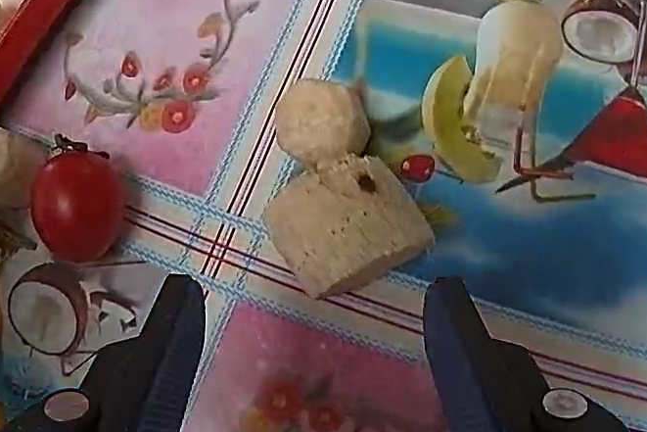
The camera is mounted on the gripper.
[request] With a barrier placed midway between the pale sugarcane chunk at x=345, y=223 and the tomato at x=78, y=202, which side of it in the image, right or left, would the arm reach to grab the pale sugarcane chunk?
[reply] right
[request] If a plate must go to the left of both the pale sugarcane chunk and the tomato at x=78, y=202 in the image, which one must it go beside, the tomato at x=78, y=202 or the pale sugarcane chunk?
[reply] the tomato
